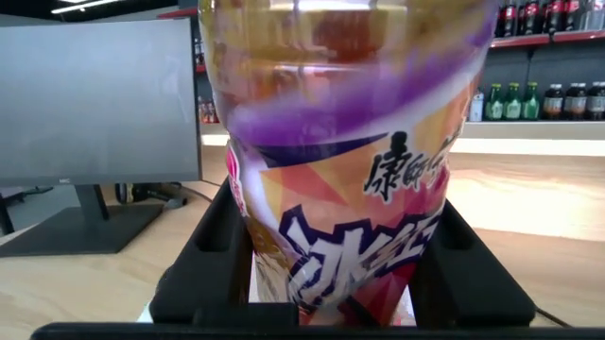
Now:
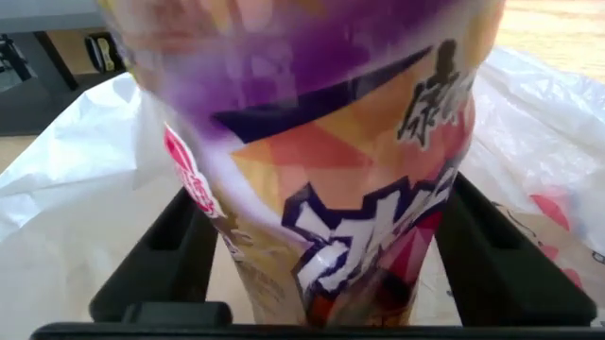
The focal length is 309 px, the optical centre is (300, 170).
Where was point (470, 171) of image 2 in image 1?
hidden
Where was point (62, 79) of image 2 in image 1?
[100, 212]
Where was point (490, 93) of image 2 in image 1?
hidden
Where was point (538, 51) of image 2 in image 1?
hidden
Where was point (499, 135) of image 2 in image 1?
hidden
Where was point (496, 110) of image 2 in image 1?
hidden
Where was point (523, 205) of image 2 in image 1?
hidden
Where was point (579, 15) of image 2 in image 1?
hidden
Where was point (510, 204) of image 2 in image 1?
hidden
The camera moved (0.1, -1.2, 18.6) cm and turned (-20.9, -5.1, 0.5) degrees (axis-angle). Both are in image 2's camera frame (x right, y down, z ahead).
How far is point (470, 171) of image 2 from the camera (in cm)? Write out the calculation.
Match in image 1: hidden, so can't triangulate
Depth by eye ≈ 18.5 cm
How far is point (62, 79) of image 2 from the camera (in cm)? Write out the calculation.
Match in image 1: (100, 212)
Lens distortion: small
Without the rotation = (100, 212) rotated by (20.9, 5.1, -0.5) degrees = (134, 100)
Shift in x = 134 − 62 = 72 px
Pixels from centre = 134 − 300 = -166 px
Depth = (focal length × move right − pixels from centre × move ahead) ÷ shift = (309 × 0.1 − (-166) × 18.6) ÷ 72 = (30.9 − (-3087.6)) ÷ 72 = 3118.5 ÷ 72 = 43.3 cm
